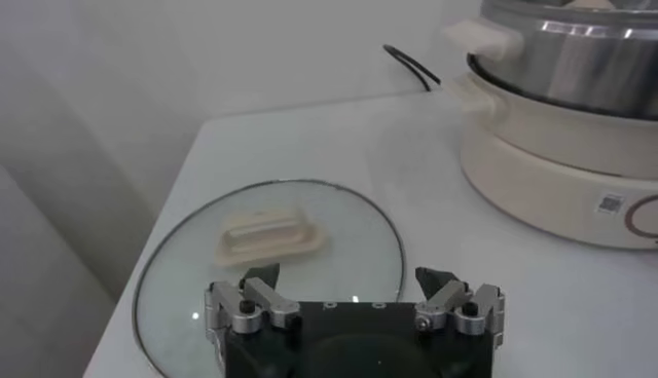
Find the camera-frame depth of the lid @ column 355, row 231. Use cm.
39.0 cm
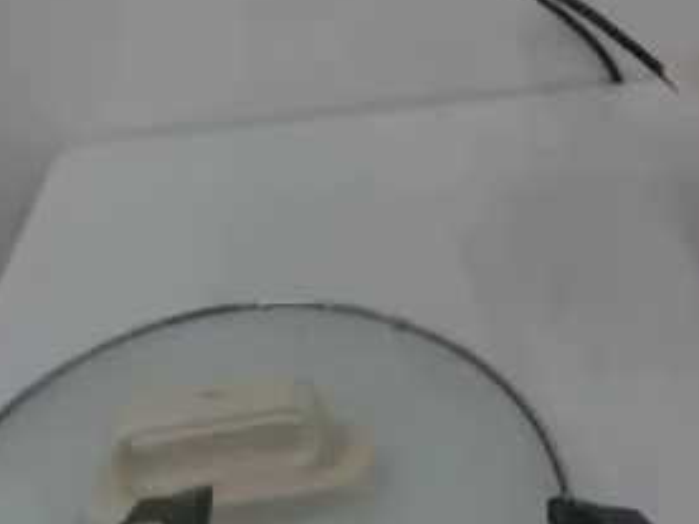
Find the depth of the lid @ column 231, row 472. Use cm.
33.0 cm
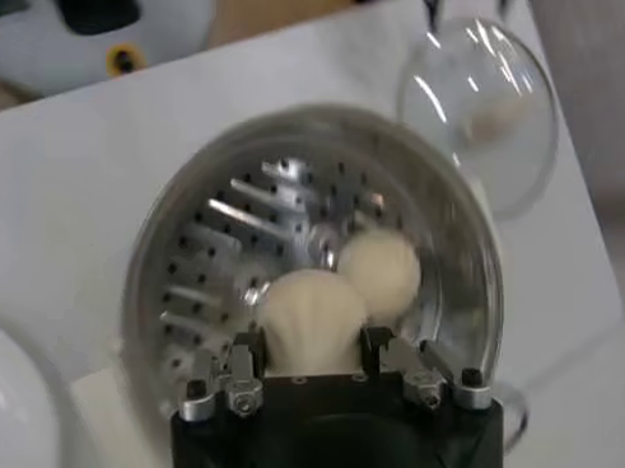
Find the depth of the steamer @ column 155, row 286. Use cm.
32.2 cm
